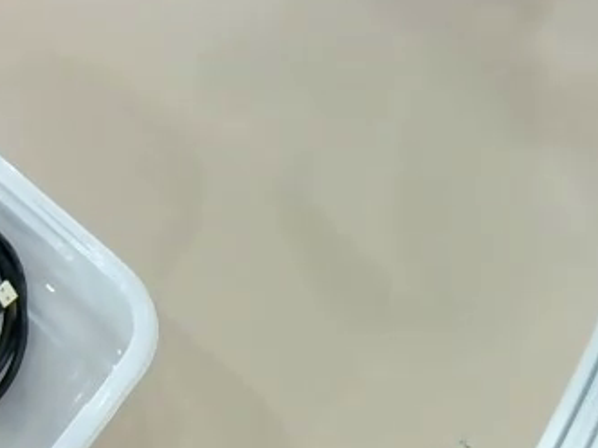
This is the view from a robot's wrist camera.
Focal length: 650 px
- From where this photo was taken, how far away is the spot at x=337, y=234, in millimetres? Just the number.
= 451
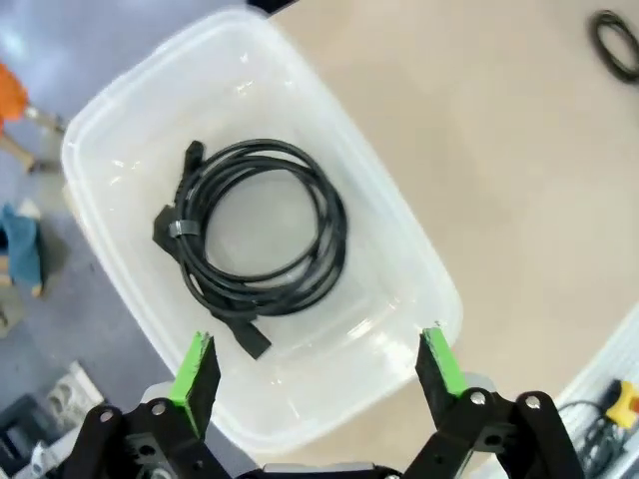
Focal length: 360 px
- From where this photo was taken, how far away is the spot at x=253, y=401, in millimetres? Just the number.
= 324
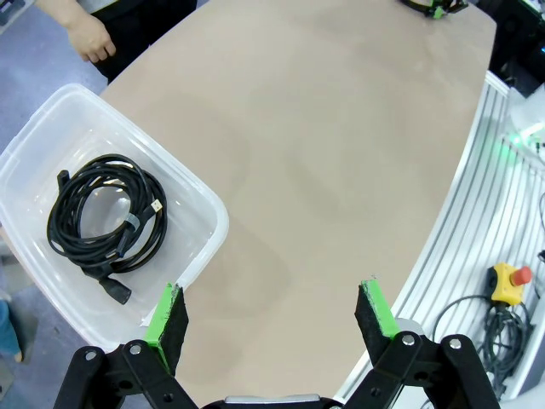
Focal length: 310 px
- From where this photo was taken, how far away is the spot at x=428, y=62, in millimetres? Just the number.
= 532
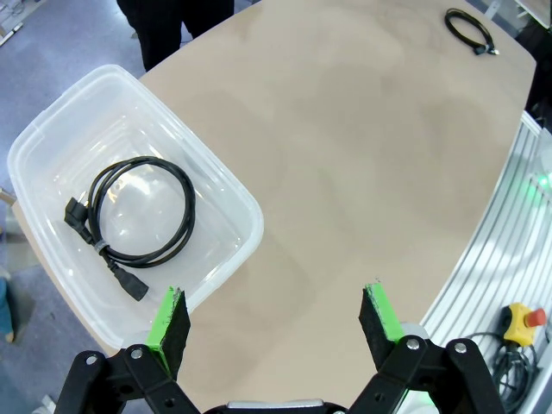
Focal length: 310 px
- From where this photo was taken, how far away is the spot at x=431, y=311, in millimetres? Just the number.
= 540
